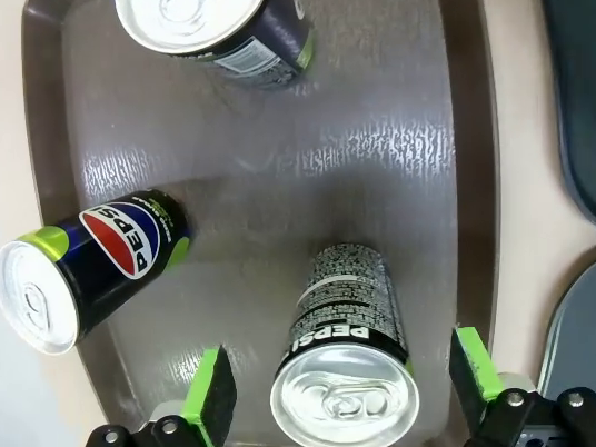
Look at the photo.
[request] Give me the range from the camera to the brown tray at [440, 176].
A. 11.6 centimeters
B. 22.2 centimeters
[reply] B
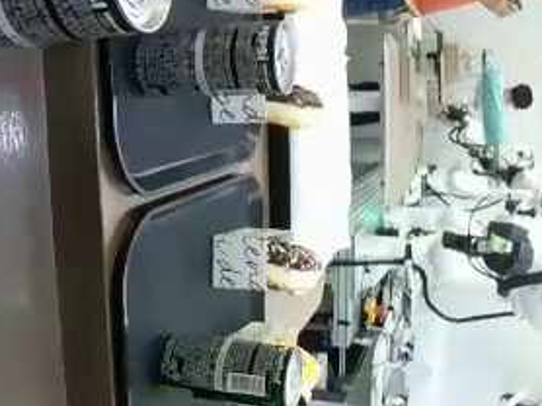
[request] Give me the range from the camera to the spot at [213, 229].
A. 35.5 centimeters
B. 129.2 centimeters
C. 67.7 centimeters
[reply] C
